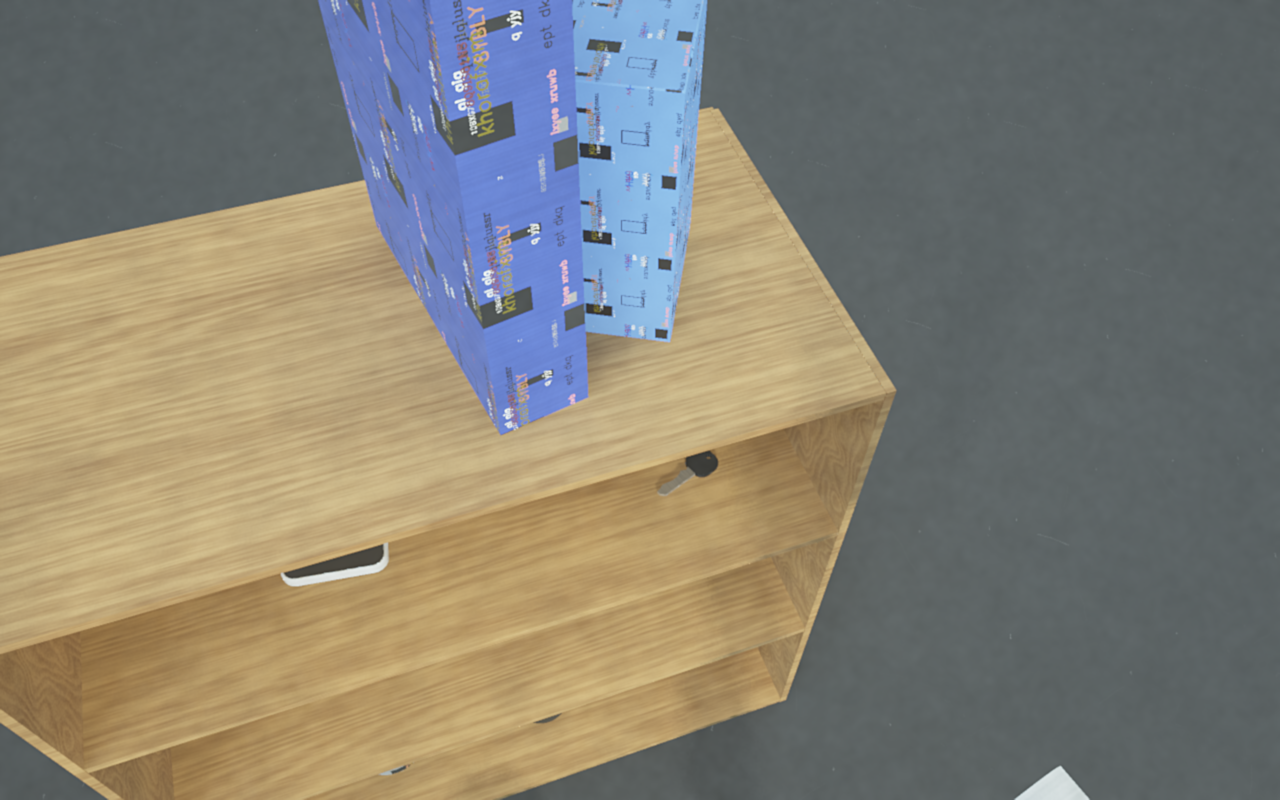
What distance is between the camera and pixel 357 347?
0.588 m

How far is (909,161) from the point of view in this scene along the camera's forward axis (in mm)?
1430

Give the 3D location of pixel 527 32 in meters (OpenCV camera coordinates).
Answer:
(-0.042, -0.136, 0.374)

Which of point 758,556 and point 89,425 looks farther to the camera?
point 758,556

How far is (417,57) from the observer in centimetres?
39.0

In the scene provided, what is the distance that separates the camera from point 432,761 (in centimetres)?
91.2

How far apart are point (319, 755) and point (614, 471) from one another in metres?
0.388

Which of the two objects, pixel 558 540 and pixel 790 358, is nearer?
pixel 790 358

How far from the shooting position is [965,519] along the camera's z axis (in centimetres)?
108.0

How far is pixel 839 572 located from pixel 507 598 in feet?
1.563

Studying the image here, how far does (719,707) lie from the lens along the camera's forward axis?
94.6 centimetres

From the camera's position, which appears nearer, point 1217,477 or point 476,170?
point 476,170

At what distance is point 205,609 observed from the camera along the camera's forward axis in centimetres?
65.8

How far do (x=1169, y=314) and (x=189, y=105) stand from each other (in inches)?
54.06

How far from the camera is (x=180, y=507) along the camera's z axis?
0.522 meters

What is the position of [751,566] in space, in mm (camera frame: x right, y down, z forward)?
(95, 141, 859)

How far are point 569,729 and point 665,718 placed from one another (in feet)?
0.292
